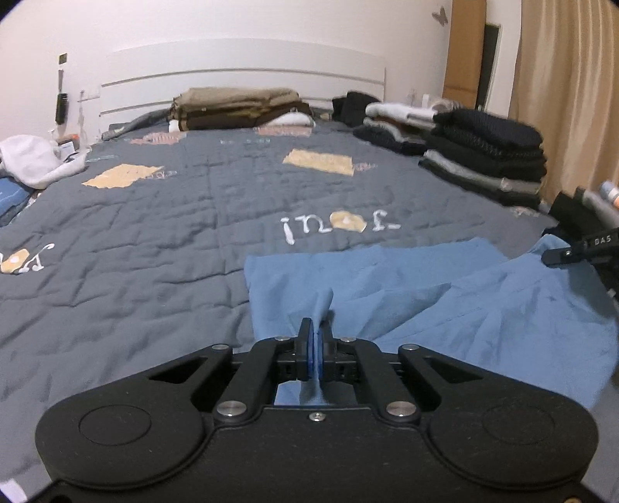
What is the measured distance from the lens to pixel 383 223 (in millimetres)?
455

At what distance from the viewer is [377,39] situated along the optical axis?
4.728ft

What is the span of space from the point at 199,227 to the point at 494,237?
19.27 inches

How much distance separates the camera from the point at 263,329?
22.7 cm

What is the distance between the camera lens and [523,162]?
0.581m

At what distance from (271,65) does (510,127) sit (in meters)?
1.273

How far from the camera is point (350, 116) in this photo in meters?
1.422

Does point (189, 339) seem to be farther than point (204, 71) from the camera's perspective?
No

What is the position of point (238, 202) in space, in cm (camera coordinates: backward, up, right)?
(-47.0, 8.9, -13.3)

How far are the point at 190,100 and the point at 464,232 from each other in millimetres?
1158

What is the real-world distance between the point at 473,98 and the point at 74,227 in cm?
208.0

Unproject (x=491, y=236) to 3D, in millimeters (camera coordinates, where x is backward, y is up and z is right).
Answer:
(-454, 34, 313)

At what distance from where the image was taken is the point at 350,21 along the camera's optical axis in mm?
1331

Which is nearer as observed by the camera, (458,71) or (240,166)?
(240,166)

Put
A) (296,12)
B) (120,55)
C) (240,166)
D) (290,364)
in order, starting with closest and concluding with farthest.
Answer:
1. (290,364)
2. (240,166)
3. (120,55)
4. (296,12)

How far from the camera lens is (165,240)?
343mm

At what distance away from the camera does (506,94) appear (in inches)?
51.62
